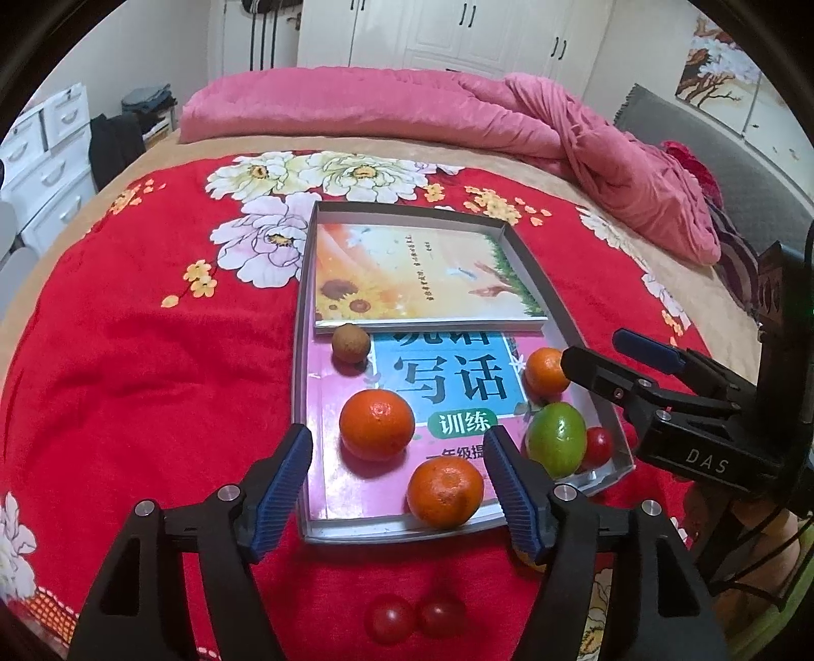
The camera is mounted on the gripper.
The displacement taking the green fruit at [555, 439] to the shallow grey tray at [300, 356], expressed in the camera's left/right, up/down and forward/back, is 16.0 cm to the left, 5.1 cm up and 2.1 cm forward.
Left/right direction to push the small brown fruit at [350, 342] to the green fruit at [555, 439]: right.
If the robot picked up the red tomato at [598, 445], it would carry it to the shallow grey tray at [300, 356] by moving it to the left in the frame.
